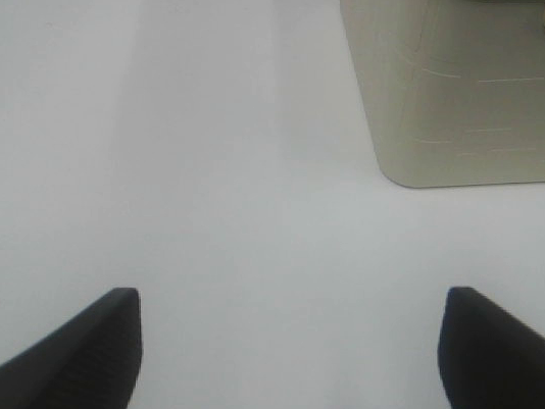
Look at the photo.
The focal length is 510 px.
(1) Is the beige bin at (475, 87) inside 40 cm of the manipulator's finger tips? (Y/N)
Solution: Y
